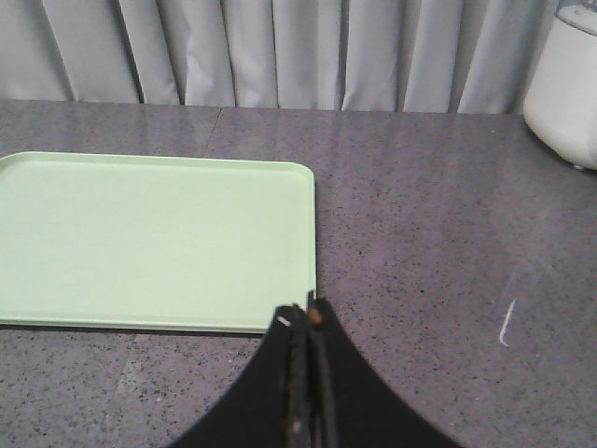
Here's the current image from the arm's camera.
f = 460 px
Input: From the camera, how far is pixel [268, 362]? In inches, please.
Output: It's about 3.3 inches away.
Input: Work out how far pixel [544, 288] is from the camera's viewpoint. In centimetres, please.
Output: Close to 41.4 centimetres.
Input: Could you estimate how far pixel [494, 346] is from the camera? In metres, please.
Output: Roughly 0.359 metres.
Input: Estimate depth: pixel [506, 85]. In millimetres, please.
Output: Close to 719 millimetres.
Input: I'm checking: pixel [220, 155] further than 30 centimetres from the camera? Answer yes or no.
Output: Yes.
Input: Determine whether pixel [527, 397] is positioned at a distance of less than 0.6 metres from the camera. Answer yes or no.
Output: Yes.
